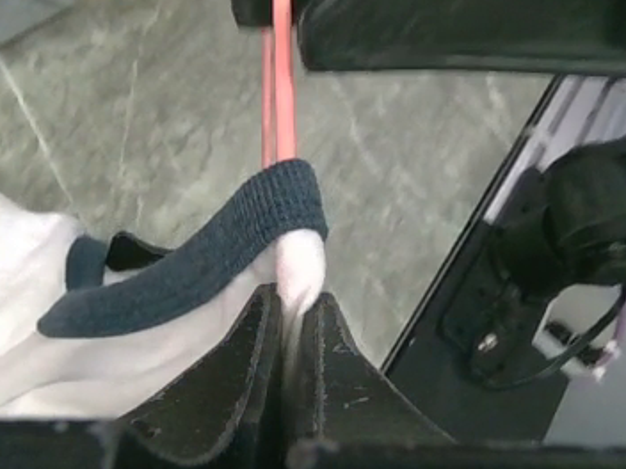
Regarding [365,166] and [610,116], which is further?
[610,116]

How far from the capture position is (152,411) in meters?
0.083

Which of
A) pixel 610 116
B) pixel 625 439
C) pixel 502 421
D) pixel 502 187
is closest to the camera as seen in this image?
pixel 502 421

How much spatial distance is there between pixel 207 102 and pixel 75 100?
0.090 metres

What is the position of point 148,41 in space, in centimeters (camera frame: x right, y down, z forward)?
(-11.8, -13.8, 49.8)

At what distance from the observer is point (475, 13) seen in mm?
144

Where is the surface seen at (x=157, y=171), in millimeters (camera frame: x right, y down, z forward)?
(-102, -42, 461)

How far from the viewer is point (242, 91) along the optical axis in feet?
1.690

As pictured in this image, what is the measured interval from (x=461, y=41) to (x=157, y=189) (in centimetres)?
33.8

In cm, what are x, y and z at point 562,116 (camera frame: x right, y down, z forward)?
(24.0, -11.4, 66.1)

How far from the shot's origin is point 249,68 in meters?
0.527

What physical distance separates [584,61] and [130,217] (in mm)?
338

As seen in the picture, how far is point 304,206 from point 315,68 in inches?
1.10

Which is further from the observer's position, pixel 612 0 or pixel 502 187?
pixel 502 187

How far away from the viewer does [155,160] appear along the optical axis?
0.463 metres

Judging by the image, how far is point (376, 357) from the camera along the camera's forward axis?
47.4 centimetres

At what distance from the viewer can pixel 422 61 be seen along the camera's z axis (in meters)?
0.144

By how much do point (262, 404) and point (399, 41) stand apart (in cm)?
8.5

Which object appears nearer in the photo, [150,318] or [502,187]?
[150,318]

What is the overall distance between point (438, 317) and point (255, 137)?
0.186 meters

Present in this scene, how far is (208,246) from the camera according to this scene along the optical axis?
0.548 ft

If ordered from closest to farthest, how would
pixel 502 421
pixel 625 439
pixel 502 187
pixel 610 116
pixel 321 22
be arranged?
pixel 321 22 < pixel 502 421 < pixel 625 439 < pixel 502 187 < pixel 610 116

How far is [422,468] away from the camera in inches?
1.29
